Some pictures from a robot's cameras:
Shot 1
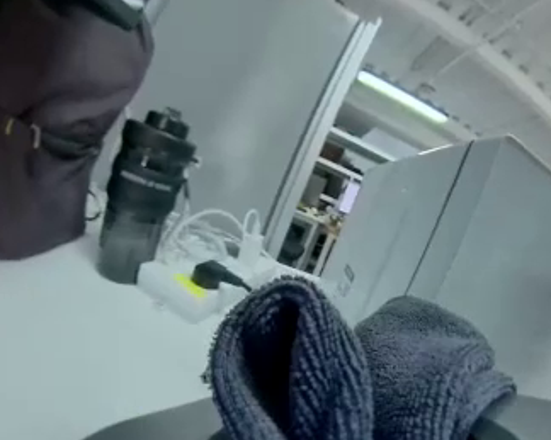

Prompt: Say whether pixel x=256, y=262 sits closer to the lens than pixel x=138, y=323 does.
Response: No

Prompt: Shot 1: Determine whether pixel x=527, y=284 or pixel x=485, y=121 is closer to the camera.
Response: Pixel x=527, y=284

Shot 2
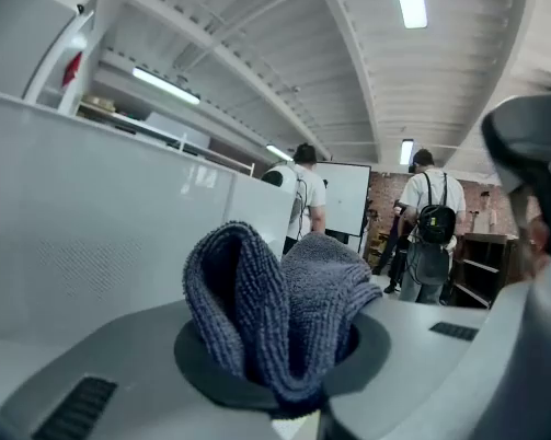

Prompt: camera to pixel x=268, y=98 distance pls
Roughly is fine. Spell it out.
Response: Ninety-one inches

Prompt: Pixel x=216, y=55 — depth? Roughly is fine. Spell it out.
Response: Fifty-six inches

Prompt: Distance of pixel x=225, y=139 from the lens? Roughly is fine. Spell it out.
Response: One hundred fifty-three inches

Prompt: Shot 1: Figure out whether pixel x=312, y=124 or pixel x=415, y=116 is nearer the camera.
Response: Pixel x=312, y=124

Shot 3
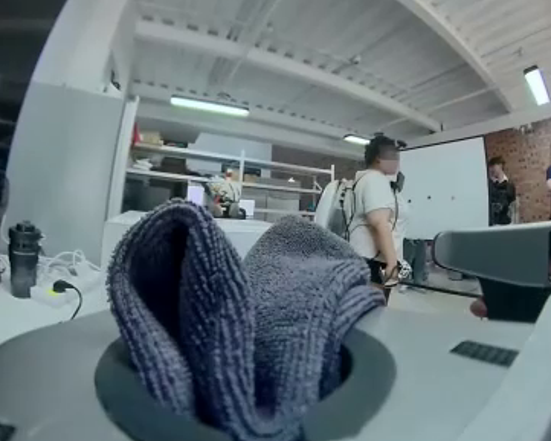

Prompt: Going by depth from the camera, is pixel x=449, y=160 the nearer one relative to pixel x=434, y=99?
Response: Yes

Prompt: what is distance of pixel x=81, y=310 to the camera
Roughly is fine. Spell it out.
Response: Eighteen inches

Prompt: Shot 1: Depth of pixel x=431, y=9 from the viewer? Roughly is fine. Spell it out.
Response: Sixty-one inches

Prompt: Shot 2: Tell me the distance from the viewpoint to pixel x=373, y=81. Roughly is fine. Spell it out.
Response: Sixty-two inches

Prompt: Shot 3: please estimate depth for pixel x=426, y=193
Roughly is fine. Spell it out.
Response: Eighty-two inches

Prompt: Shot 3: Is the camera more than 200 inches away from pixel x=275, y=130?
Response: No

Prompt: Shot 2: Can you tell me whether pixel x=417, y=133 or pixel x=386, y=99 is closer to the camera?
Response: Pixel x=386, y=99

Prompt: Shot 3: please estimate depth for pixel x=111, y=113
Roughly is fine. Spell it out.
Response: Thirty inches

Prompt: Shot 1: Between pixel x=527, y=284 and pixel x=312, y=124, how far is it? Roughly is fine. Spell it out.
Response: Twenty-six inches

